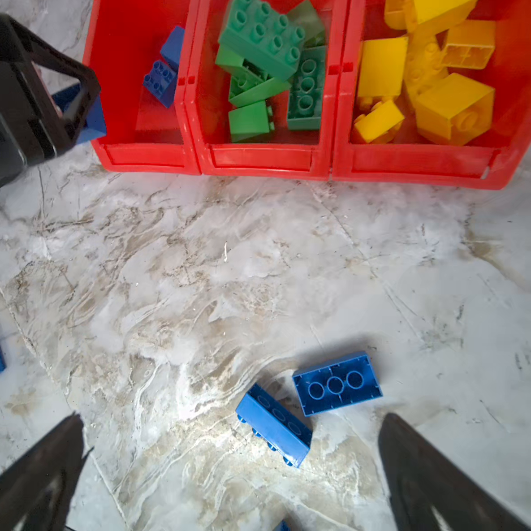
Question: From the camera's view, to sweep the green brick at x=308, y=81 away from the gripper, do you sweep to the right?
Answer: Yes

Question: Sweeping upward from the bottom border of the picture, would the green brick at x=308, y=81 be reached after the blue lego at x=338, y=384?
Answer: Yes

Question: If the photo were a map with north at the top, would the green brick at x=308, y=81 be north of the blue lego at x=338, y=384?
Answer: Yes

